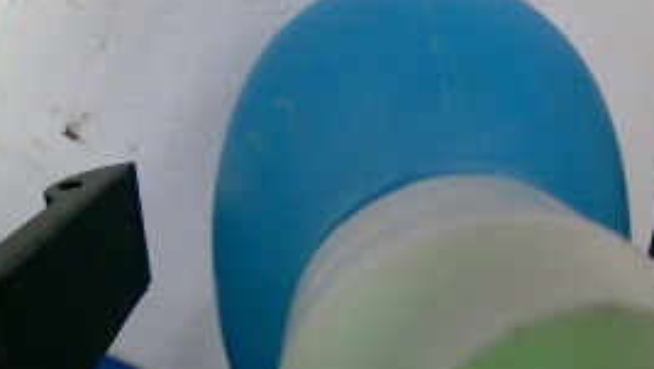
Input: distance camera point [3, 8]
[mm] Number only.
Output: 209
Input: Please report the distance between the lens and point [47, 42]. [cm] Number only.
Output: 21.2
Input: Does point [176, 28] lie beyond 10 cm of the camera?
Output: yes
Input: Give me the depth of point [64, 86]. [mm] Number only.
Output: 216
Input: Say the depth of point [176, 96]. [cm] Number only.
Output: 21.8
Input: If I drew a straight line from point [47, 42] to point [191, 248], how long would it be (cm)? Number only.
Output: 10.1
